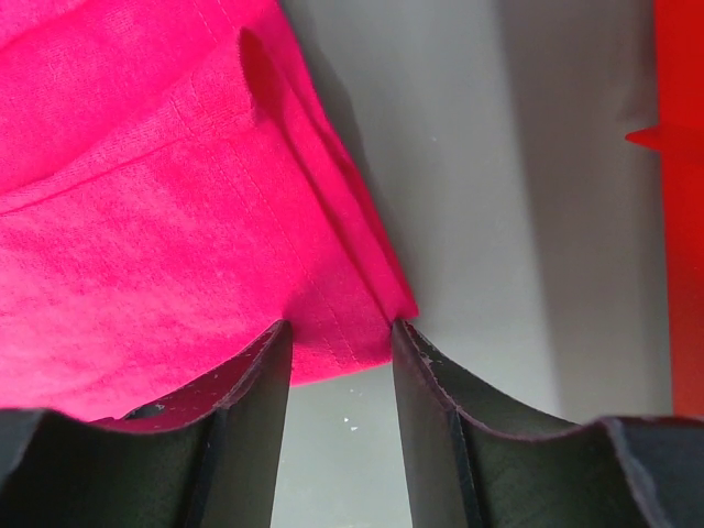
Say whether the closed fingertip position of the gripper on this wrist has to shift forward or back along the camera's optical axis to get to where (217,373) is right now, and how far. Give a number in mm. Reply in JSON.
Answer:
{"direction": "back", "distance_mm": 54}

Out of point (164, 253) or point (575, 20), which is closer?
point (575, 20)

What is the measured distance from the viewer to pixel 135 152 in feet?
0.41

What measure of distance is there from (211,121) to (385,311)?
7.9 centimetres

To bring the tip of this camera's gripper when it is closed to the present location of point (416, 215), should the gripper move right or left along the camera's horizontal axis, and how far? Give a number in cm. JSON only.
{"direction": "right", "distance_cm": 2.4}

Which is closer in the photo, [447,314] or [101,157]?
[101,157]

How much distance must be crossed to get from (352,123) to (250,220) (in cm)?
4.2

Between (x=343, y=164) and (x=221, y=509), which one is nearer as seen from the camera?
(x=221, y=509)

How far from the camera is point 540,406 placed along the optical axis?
0.521 ft

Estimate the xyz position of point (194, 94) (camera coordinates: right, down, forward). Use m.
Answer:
(-0.043, -0.047, 0.116)

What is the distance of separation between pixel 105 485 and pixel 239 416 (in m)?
0.04

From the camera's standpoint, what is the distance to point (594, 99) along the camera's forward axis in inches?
4.58

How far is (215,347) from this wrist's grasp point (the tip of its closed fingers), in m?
0.05

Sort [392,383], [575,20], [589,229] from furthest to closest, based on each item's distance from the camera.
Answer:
[392,383]
[589,229]
[575,20]

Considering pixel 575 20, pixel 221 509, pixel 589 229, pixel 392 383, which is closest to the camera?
pixel 221 509

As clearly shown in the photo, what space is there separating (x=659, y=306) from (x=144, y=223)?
167mm

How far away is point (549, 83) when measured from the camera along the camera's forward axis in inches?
4.56

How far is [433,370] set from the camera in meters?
0.10

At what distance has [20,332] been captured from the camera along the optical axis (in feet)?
0.51

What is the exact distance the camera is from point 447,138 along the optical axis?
0.409ft

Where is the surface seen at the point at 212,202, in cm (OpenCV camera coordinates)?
(-4.2, -2.0, 13.1)

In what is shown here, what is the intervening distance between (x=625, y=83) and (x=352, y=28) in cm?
7.5

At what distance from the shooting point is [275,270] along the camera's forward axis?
13.9 centimetres

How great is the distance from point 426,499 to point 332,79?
4.27 inches

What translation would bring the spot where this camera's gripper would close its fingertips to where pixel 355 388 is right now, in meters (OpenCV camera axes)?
(0.005, 0.026, 0.016)

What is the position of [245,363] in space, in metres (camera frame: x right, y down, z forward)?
(-0.025, 0.022, 0.101)

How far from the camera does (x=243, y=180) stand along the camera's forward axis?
5.01 inches
